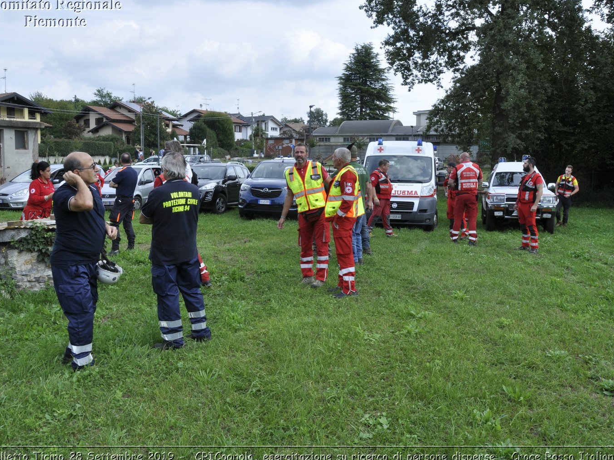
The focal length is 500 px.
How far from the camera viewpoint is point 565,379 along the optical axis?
433 cm

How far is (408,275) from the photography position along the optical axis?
785cm

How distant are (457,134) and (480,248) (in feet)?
55.8

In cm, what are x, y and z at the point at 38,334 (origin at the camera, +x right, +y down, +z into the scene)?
(-282, 110, 517)

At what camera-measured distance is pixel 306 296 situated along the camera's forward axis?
667 cm

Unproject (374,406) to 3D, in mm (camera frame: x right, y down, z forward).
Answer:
(518, 1369, 3878)

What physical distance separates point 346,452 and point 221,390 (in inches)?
47.6

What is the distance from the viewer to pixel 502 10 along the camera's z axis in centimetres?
2069

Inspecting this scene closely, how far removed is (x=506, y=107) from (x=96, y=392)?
19074 millimetres

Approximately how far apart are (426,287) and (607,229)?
10.2m

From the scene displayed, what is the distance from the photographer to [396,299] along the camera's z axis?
6527 mm

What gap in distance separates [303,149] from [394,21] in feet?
63.9

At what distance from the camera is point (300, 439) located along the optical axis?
11.4 ft

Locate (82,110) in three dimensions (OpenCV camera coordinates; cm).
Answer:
(-3068, -1630, 6722)

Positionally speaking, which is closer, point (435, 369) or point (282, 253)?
point (435, 369)

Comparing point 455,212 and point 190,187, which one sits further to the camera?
point 455,212

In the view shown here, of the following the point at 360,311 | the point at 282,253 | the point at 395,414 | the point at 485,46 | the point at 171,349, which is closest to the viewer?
the point at 395,414

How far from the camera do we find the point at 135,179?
30.2 ft

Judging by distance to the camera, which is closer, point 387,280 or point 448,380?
point 448,380

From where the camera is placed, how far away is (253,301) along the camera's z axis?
651cm

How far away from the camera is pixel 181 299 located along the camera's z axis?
630 centimetres

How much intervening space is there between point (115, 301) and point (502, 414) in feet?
15.9

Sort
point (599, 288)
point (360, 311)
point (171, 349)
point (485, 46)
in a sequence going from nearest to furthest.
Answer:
point (171, 349) → point (360, 311) → point (599, 288) → point (485, 46)
